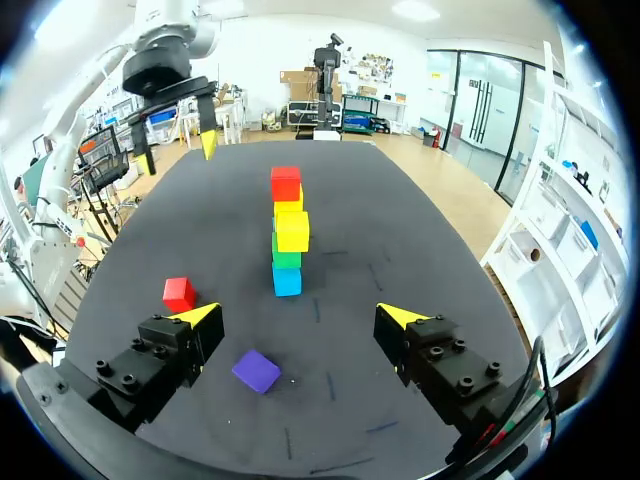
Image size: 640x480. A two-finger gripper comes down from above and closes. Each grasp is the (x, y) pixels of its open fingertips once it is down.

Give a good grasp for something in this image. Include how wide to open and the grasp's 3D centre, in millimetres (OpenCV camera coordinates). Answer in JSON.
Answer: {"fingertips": [[263, 201], [310, 202]], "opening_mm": 53, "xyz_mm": [-22, -35, 232]}

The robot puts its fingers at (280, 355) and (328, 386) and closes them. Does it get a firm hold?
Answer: No

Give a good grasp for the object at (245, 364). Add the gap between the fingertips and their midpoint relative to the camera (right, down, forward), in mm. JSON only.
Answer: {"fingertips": [[238, 357], [284, 392]], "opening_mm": 56, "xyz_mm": [-44, 133, 162]}

